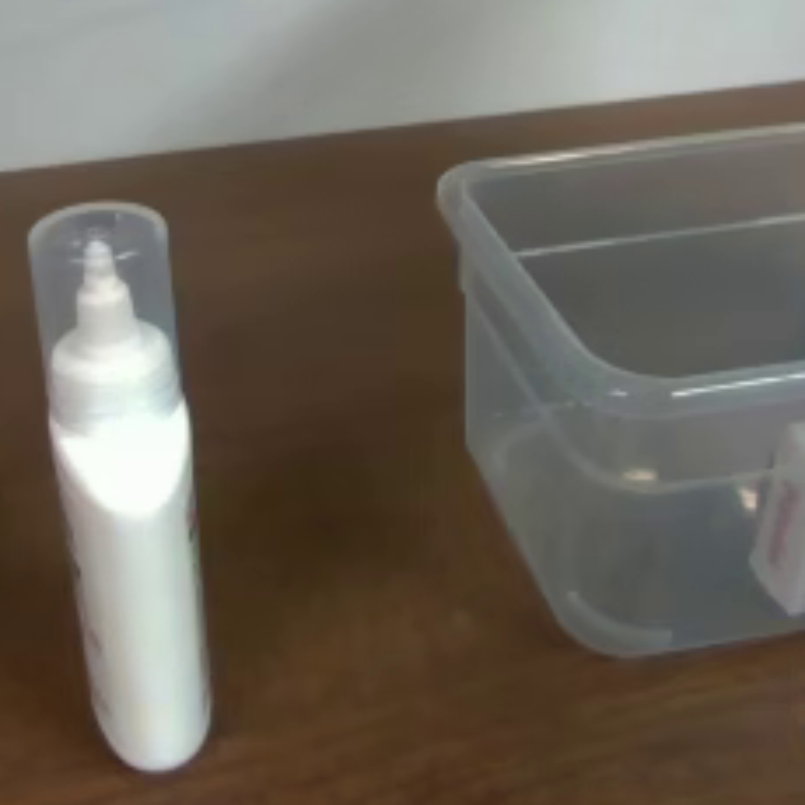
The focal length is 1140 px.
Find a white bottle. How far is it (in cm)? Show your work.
Location: (117, 390)
Edges: (68, 512), (189, 496)
Size in the image = sqrt((189 - 68)^2 + (512 - 496)^2) = 122 px
Physical size ≈ 2.7 cm
Depth = focal length * physical size / size in the image = 1140 * 2.7 / 122 = 25.2 cm
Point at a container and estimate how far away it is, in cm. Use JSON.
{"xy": [715, 274], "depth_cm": 39.6}
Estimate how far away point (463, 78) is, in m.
0.658
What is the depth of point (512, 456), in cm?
34.6
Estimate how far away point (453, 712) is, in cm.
30.3
